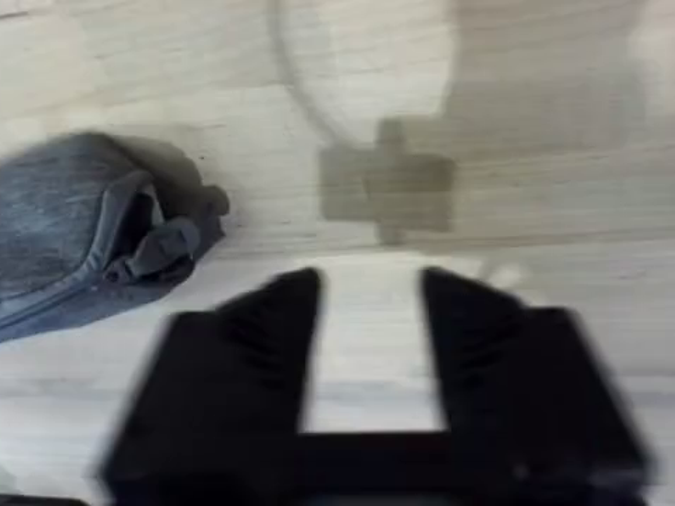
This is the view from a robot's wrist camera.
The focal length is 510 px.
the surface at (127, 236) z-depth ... 9.2in
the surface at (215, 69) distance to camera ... 8.9in
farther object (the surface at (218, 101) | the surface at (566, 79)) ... the surface at (218, 101)
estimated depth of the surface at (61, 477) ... 18.1in
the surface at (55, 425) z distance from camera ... 16.4in
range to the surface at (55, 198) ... 9.1in
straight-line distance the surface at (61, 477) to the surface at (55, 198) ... 13.2in
